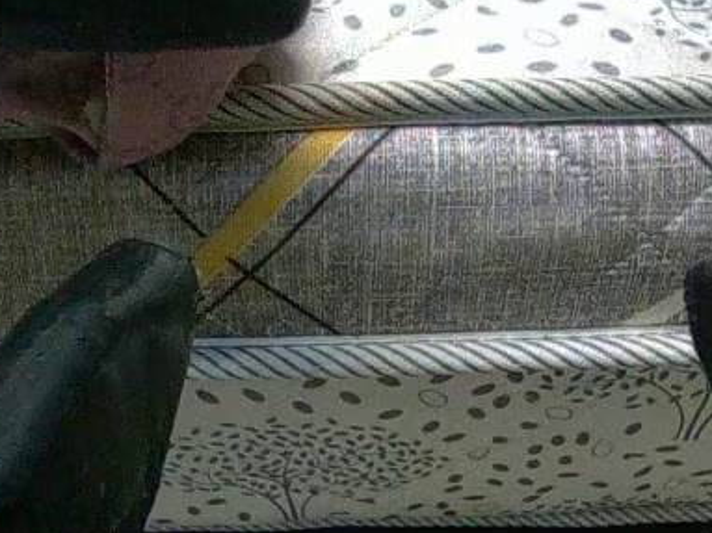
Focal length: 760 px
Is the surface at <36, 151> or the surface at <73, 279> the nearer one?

The surface at <73, 279>.

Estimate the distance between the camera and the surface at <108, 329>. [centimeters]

Approximately 7 cm.

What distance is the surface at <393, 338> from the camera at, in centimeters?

Approximately 22 cm.

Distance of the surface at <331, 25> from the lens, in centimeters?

Approximately 23 cm.

